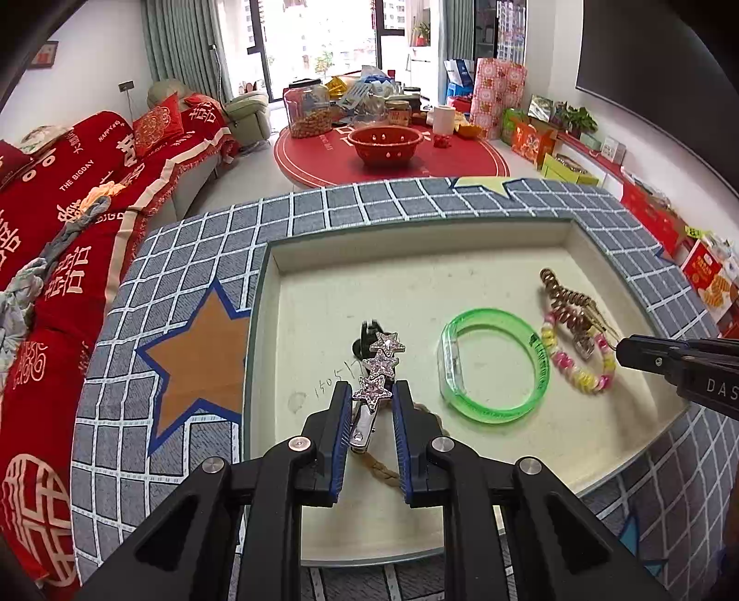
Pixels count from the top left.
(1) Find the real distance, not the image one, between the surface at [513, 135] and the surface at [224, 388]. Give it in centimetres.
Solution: 252.9
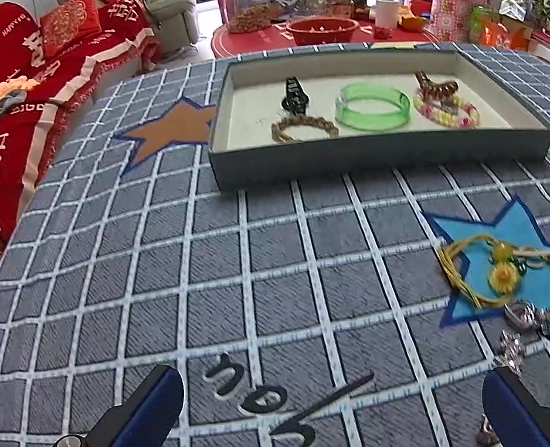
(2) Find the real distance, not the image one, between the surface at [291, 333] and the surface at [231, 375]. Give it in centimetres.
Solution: 3.8
